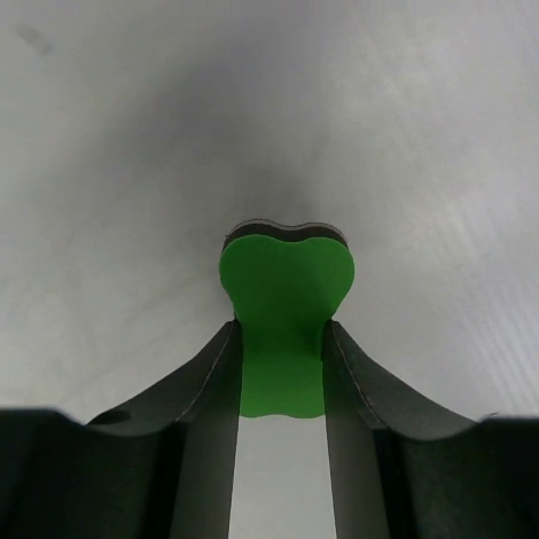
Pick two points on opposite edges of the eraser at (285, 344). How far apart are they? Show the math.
Physical span ≈ 6.6 cm
Endpoints: (284, 414), (288, 227)
Span in pixels = sqrt((288 - 284)^2 + (414 - 227)^2) = 187 px
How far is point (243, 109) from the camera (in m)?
0.166
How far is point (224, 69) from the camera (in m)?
0.161
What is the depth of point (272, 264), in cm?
13.8
